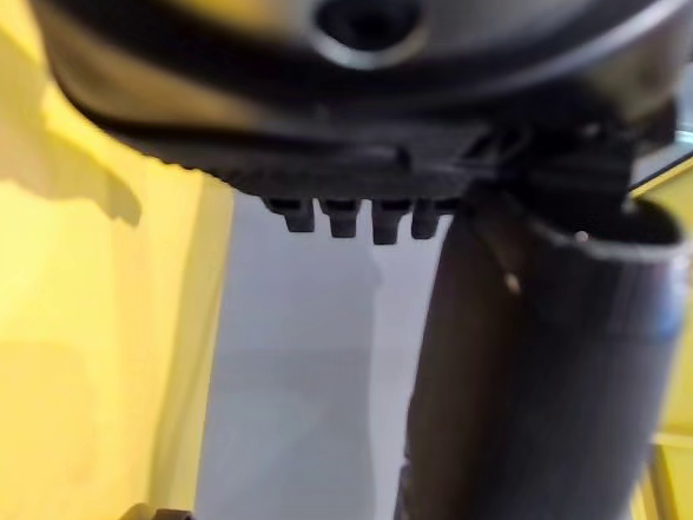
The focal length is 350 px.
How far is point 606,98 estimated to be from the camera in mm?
45

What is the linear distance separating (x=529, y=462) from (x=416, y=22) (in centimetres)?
5.8

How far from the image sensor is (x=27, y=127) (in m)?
0.17

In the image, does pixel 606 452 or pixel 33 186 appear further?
pixel 33 186

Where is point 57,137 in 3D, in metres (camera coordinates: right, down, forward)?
(-0.142, -0.060, 0.185)

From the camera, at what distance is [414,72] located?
44 mm

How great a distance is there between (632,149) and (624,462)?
4.4cm

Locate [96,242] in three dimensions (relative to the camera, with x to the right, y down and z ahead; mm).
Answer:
(-149, -10, 223)

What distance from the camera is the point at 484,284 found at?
4.9cm

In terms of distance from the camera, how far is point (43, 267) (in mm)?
180

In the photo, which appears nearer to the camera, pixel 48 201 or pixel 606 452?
pixel 606 452

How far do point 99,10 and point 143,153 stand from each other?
2.2 cm

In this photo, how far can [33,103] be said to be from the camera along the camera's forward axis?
0.17 meters

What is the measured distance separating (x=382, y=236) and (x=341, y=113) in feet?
0.31

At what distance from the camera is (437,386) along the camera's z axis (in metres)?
0.06

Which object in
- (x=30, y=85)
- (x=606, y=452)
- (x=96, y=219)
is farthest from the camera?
(x=96, y=219)

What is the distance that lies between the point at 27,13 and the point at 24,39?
0.01 m

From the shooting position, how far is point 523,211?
1.80 inches

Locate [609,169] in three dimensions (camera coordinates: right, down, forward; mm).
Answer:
(38, -13, 49)

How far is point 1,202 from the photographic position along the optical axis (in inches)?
6.08

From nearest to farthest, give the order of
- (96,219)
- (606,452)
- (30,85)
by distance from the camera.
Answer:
1. (606,452)
2. (30,85)
3. (96,219)

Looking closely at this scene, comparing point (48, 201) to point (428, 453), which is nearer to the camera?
point (428, 453)
